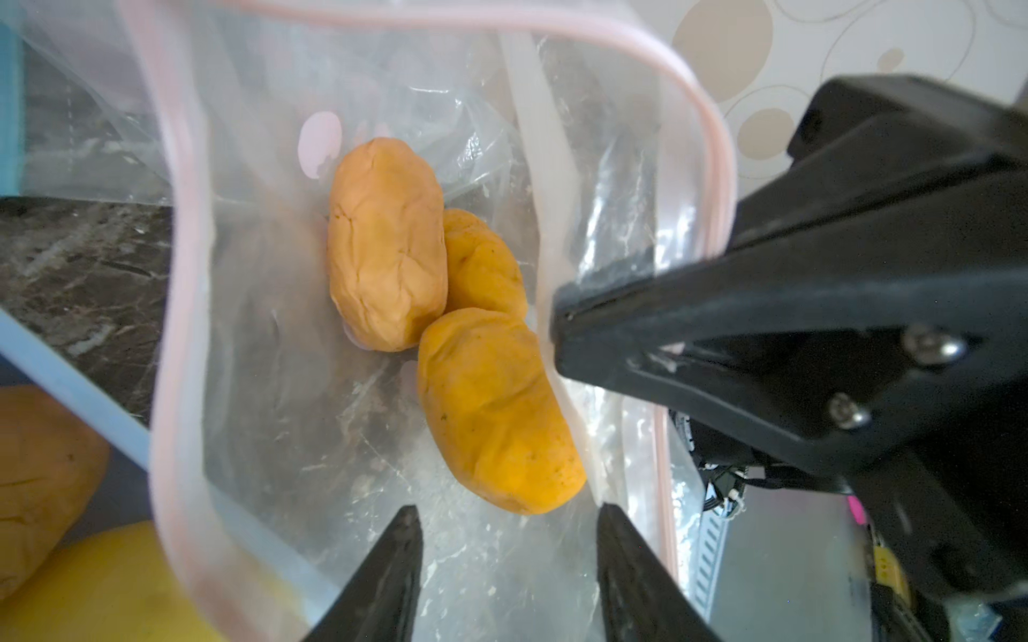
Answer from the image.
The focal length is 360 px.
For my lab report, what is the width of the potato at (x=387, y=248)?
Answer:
44mm
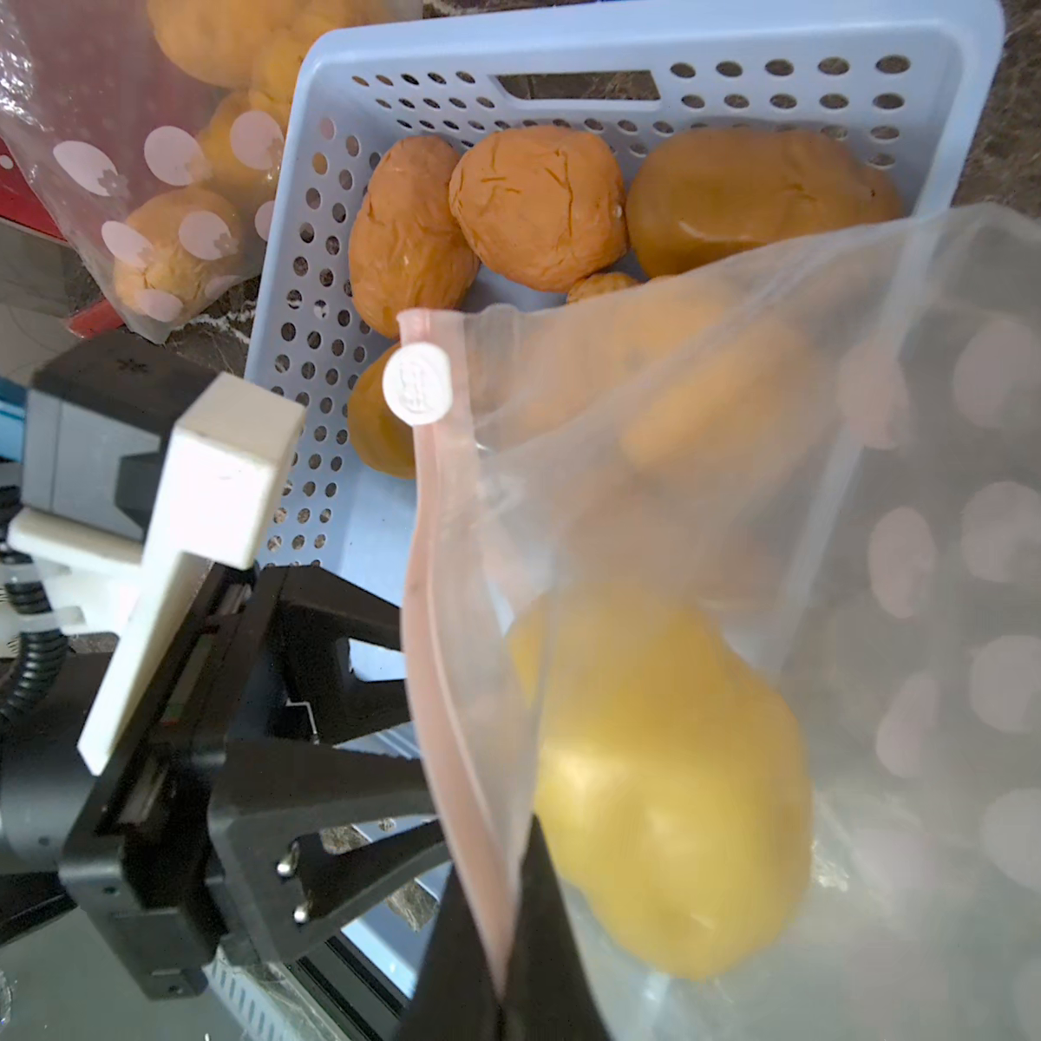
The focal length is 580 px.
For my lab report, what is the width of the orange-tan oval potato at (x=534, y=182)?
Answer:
67mm
